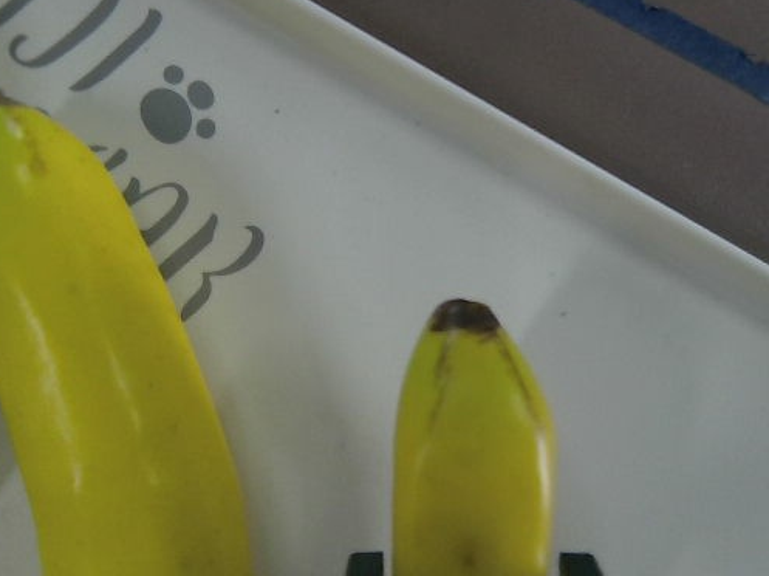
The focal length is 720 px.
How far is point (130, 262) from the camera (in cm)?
16.2
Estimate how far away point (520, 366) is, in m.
0.13
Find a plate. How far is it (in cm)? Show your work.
Pixel: (321, 189)
Edges: (249, 504), (481, 101)
Span in the image = sqrt((481 - 249)^2 + (504 - 101)^2) = 465 px
Real span ≈ 11.7 cm
Depth = focal length * real span / span in the image = 720 * 11.7 / 465 = 18.1 cm
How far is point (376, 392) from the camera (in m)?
0.18
